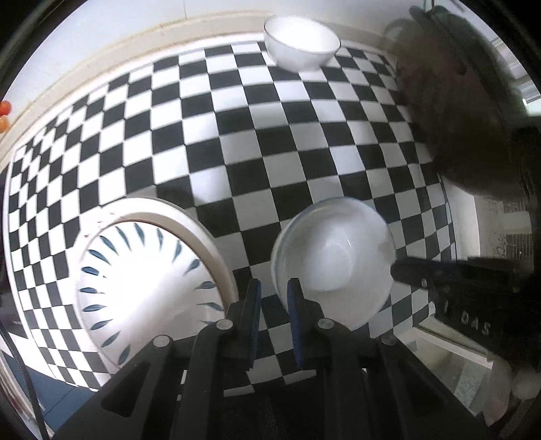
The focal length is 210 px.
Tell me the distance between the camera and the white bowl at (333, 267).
about 17.4 centimeters

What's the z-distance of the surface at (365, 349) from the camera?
about 6.2 centimeters

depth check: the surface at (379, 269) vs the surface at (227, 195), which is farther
the surface at (227, 195)

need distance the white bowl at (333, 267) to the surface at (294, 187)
about 10.5 centimeters

